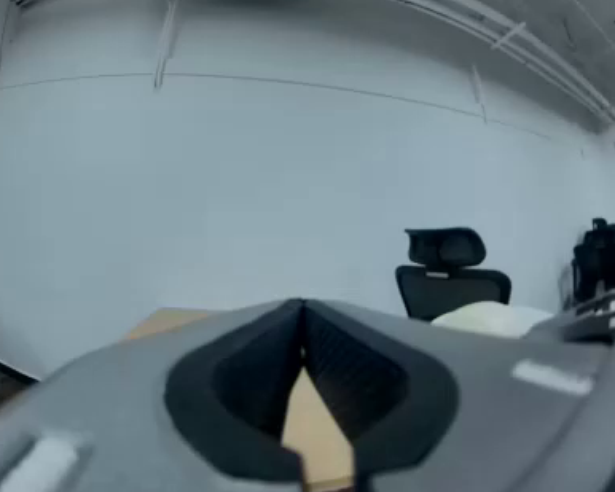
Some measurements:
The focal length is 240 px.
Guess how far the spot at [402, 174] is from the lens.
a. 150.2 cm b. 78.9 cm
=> a
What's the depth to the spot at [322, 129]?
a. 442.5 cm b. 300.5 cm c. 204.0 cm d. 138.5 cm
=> d
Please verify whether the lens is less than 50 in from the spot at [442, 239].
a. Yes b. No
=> a
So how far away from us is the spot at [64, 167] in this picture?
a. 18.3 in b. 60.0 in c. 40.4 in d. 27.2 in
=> c
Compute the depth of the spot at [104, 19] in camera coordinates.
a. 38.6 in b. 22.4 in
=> a
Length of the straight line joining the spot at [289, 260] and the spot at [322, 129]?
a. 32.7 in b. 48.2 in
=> a
